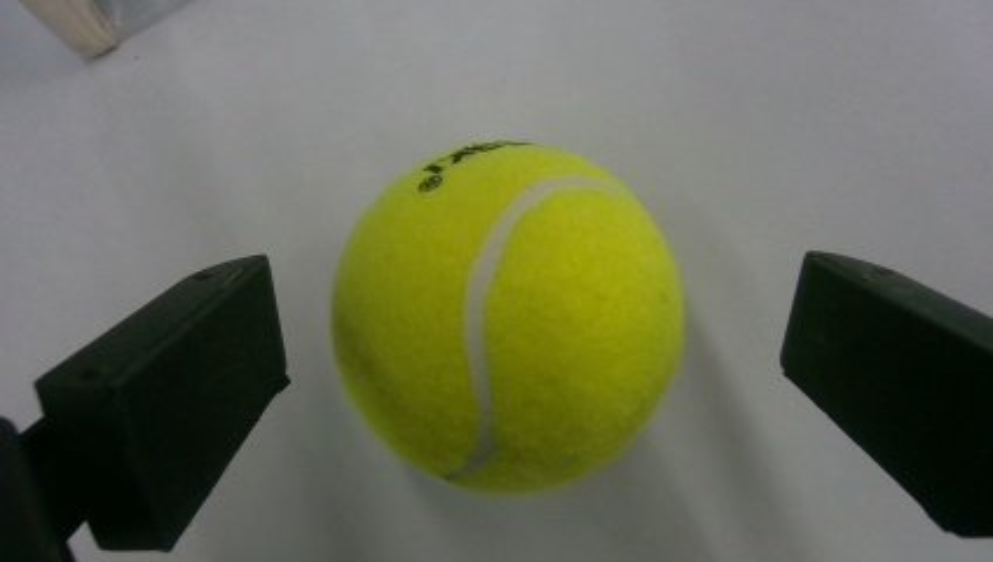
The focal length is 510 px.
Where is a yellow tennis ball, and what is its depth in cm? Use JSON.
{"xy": [509, 298], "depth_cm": 7.7}
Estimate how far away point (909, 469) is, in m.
0.069
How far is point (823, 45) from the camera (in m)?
0.136
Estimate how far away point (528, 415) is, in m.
0.080
